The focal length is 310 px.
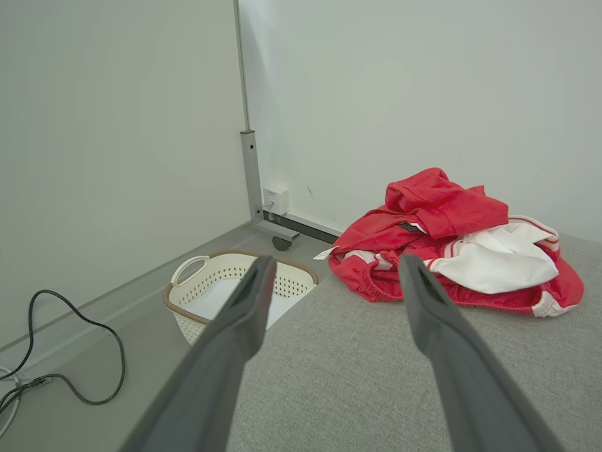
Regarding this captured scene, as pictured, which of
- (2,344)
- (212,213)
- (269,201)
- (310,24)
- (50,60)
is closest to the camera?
(50,60)

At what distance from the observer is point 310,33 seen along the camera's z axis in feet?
2.608

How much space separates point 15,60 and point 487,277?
73.4cm

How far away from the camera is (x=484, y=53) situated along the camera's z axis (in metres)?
0.584

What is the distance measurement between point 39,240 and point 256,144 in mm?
657

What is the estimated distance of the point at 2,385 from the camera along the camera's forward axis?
0.609m

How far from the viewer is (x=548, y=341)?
0.223 metres

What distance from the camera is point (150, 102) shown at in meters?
0.703

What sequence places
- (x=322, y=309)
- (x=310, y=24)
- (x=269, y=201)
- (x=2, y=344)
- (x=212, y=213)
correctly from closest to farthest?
(x=322, y=309), (x=2, y=344), (x=310, y=24), (x=212, y=213), (x=269, y=201)

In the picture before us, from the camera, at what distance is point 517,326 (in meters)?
0.240

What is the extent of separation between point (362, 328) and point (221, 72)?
0.788 meters

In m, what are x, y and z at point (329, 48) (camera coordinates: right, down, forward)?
(0.072, -0.455, 0.781)

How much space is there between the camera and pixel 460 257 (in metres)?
0.279

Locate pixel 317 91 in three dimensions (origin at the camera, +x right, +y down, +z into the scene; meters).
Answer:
(0.045, -0.373, 0.856)

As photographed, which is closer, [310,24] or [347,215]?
[310,24]

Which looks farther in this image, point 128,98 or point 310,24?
point 310,24

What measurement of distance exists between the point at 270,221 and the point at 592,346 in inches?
38.30

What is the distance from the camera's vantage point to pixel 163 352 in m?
0.676

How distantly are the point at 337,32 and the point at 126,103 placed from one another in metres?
0.511

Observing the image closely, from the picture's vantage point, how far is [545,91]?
1.794 feet

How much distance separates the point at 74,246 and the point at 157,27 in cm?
48.7

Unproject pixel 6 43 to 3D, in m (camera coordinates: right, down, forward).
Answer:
(-0.459, -0.284, 0.489)

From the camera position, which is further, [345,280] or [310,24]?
[310,24]
